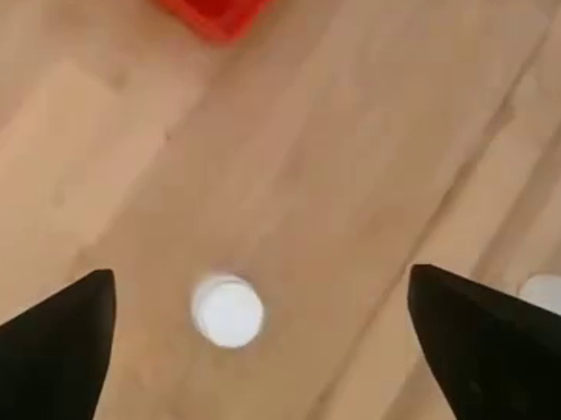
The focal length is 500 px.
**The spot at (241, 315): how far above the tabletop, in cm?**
6.9

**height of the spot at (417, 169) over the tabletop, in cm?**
0.0

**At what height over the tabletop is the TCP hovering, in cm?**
23.4

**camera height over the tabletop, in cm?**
34.3

